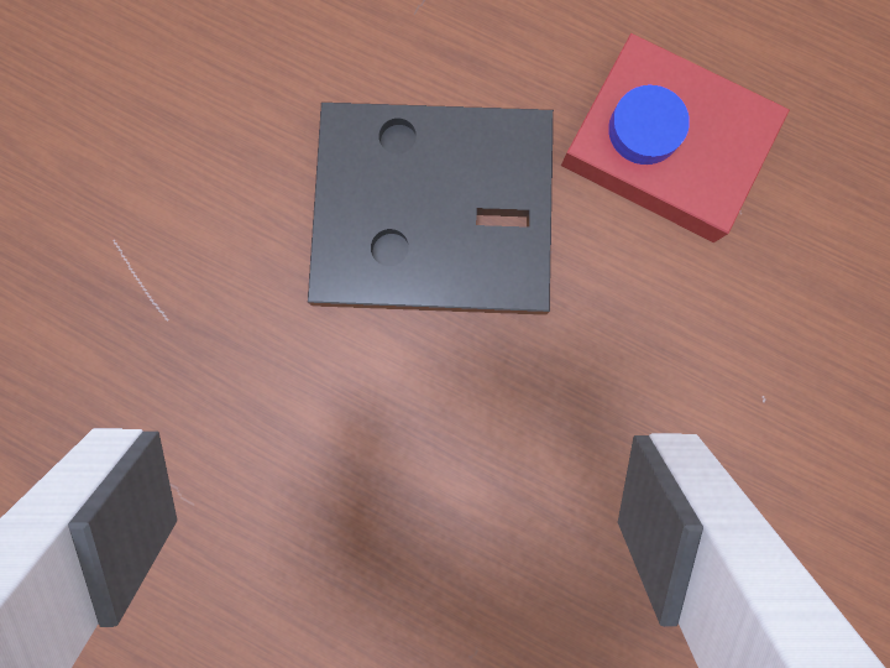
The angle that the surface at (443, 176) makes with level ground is 0 deg.
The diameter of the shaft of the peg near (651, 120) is 2.7 cm.
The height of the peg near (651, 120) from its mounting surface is 0.7 cm.
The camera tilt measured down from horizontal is 83 deg.
